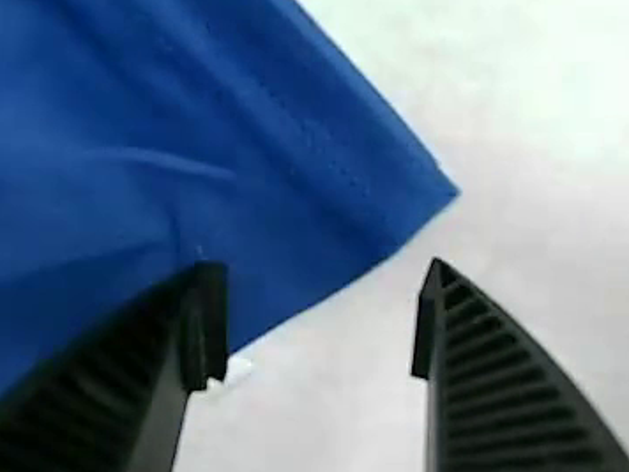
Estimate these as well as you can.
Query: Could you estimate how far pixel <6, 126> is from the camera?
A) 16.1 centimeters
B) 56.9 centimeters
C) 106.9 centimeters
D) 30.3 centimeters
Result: A) 16.1 centimeters
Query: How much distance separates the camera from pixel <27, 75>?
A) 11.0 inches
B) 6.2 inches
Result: B) 6.2 inches
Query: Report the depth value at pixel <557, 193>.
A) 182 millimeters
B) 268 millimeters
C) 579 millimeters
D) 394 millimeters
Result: A) 182 millimeters
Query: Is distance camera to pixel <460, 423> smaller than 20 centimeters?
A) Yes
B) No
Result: A) Yes
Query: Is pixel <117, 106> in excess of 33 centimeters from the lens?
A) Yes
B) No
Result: B) No
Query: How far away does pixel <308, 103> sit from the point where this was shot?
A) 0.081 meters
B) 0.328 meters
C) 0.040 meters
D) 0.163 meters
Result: D) 0.163 meters
